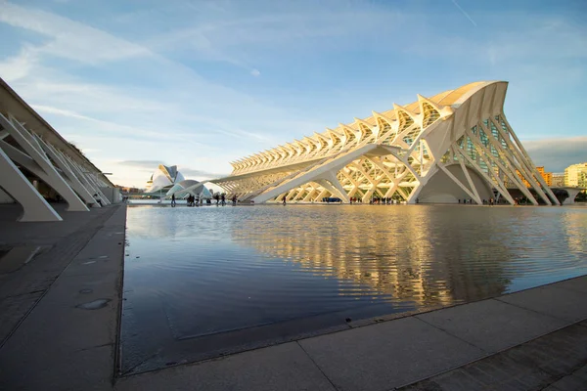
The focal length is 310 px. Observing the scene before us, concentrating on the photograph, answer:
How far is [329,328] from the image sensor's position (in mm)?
2291

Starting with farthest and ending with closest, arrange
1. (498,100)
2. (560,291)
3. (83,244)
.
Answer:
1. (498,100)
2. (83,244)
3. (560,291)

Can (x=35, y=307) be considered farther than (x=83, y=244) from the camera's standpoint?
No

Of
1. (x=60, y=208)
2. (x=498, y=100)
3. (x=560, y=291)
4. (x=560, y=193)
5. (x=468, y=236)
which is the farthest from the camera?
(x=560, y=193)

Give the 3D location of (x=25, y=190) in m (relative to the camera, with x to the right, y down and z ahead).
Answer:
(-7.12, -0.14, 8.33)

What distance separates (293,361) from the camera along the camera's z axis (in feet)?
5.51

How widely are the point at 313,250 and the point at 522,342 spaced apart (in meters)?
3.67

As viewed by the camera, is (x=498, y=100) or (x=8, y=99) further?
(x=498, y=100)

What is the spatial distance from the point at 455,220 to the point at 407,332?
12.7 m

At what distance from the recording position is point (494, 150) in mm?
47094

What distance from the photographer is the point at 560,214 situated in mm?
19297

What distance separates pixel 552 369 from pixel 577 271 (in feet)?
11.1

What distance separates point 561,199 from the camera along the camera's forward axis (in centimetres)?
6056

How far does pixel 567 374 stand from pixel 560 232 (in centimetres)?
955

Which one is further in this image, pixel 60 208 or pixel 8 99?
pixel 60 208

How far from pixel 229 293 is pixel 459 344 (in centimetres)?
201

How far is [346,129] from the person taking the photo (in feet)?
162

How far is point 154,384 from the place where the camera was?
1.44m

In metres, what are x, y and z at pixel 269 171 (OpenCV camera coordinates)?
(-3.79, -3.79, 49.47)

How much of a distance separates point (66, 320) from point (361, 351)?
76.7 inches

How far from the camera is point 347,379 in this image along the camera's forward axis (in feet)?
5.02

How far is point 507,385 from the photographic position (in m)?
1.54

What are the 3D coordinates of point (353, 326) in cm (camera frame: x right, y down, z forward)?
(44, 95, 227)
